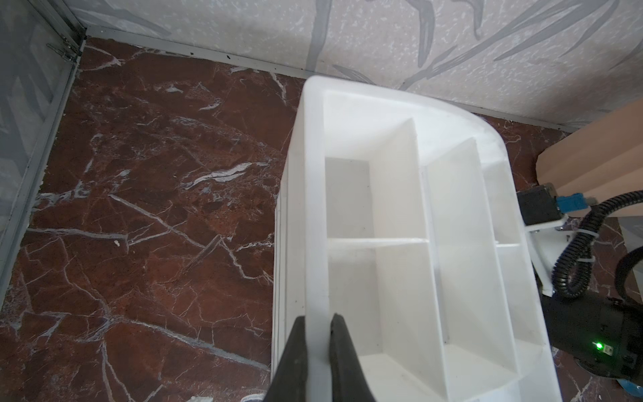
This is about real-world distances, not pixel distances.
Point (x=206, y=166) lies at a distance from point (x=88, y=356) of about 252 mm.
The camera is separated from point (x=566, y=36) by 380 mm.
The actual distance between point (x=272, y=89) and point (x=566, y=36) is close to 508 mm.
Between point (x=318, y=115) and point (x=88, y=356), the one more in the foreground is point (x=318, y=115).
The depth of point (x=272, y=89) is 398 mm.
